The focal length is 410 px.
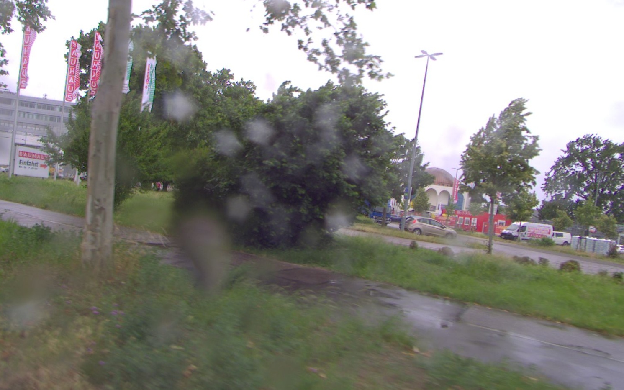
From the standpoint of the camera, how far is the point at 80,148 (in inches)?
635

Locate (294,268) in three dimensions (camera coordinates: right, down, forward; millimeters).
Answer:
(-430, 1697, 9810)

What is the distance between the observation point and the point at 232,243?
39.0 ft

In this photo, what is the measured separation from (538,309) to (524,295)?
1.65m

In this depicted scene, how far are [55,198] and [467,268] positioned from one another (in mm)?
17035

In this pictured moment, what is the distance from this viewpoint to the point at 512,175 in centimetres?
1664

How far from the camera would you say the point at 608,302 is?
9.51 meters

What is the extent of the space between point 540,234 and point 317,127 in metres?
46.5

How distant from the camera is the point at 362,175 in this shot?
12.1 metres

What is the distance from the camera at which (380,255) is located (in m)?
13.4

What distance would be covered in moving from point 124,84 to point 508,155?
14.3 m

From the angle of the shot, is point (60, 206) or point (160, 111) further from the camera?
point (160, 111)

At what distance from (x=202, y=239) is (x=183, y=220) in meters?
1.23

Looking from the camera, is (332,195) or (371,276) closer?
(371,276)

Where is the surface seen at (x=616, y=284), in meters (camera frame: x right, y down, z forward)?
(8.09, 2.32, 11.45)

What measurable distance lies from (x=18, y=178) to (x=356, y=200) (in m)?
24.7

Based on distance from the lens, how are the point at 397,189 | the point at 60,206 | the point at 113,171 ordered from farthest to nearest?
the point at 397,189 → the point at 60,206 → the point at 113,171

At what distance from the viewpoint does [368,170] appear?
12210 millimetres

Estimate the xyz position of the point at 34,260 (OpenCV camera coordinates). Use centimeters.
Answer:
(-425, 96, 605)

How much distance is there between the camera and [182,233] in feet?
43.3

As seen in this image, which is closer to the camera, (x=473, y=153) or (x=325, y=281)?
(x=325, y=281)

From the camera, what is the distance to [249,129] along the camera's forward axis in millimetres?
11531

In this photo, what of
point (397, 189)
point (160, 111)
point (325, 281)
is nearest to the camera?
point (325, 281)
